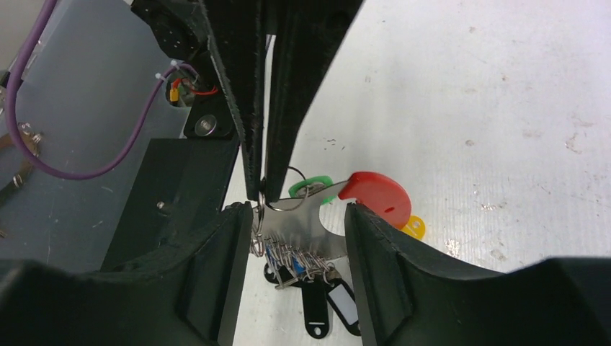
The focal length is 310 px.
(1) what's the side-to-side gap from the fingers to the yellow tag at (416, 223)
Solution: Just about 10.0 centimeters right.
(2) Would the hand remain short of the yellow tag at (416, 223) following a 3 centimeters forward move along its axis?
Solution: Yes
